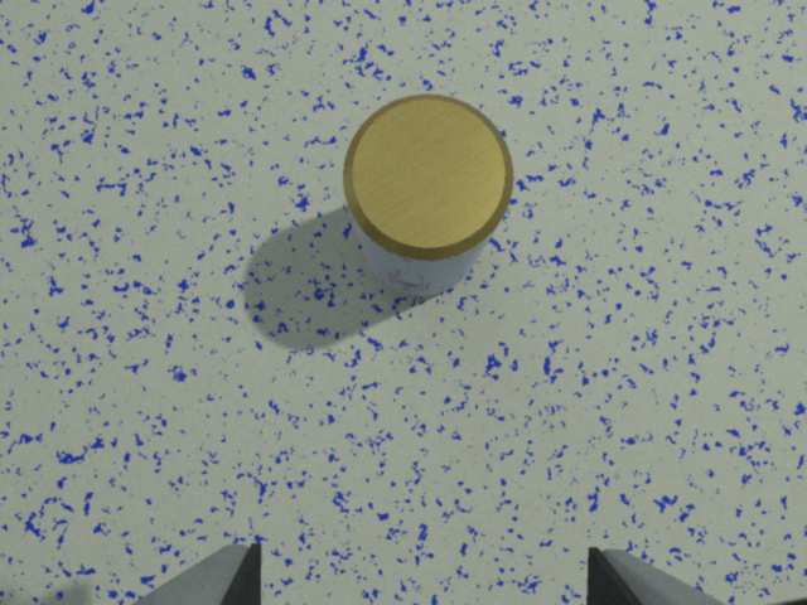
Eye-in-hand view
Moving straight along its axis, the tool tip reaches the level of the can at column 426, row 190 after 11.5 cm.
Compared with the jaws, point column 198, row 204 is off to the left.
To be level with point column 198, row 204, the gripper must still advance 24.3 cm.
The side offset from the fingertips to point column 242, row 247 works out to 8.9 cm to the left.
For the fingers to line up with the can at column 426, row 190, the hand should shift 0.7 cm to the right.
